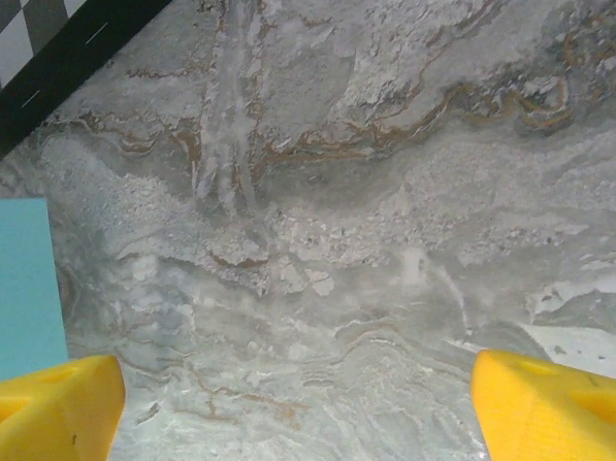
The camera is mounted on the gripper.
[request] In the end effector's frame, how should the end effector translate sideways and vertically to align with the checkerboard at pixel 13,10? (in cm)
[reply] 19.5 left, 8.5 up
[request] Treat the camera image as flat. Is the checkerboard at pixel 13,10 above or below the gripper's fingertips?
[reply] above
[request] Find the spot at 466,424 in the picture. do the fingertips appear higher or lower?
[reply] higher
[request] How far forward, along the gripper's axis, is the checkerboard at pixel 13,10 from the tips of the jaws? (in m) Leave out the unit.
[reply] 0.245
